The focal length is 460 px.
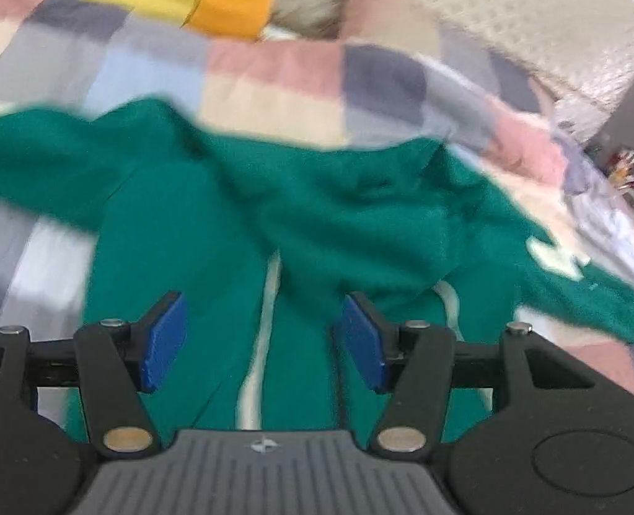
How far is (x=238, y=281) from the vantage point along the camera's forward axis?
45.3 cm

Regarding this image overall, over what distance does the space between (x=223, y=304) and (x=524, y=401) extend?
0.380 meters

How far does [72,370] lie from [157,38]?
2.489ft

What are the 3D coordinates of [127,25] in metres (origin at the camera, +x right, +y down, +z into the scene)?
(-0.322, -0.395, 0.681)

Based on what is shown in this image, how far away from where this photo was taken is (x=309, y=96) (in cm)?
77.1

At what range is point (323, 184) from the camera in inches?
22.98

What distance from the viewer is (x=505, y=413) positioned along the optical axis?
6.9 cm

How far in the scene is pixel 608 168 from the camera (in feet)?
4.926

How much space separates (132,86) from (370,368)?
2.098ft

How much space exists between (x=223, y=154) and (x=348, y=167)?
167 mm

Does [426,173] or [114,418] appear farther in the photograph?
[426,173]

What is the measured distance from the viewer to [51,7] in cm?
61.2

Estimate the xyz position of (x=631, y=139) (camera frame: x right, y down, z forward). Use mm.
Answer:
(1245, -401, 1478)

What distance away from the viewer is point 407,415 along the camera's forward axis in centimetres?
7.2

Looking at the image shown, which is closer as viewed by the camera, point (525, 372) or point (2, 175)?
point (525, 372)

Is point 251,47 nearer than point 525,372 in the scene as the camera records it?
No

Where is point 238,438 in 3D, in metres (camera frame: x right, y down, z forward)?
(-0.011, 0.027, 0.064)

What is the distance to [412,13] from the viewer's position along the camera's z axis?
97.9cm

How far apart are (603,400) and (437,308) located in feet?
1.638

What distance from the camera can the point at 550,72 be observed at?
1.195 m

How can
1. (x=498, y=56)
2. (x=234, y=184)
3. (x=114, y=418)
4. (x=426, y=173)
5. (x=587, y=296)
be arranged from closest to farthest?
(x=114, y=418) → (x=234, y=184) → (x=426, y=173) → (x=587, y=296) → (x=498, y=56)

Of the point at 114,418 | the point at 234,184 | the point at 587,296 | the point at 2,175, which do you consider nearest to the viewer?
the point at 114,418
